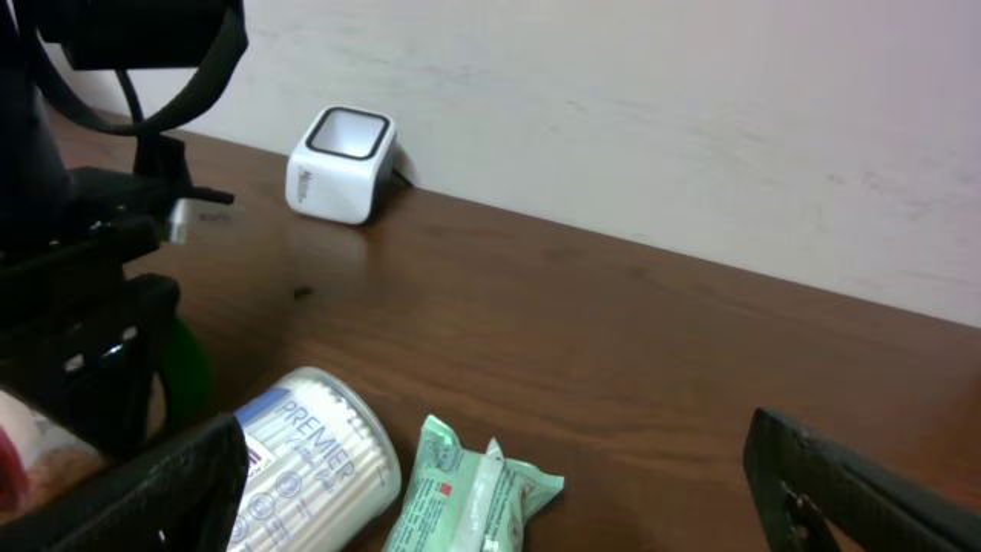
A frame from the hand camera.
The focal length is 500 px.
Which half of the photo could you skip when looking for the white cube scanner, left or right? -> Right.
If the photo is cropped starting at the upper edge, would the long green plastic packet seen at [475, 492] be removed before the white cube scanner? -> No.
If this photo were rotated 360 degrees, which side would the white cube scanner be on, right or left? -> Left.
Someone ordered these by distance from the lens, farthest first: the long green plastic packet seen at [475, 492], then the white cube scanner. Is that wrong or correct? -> Wrong.
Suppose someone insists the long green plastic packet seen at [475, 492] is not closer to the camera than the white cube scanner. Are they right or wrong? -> Wrong.
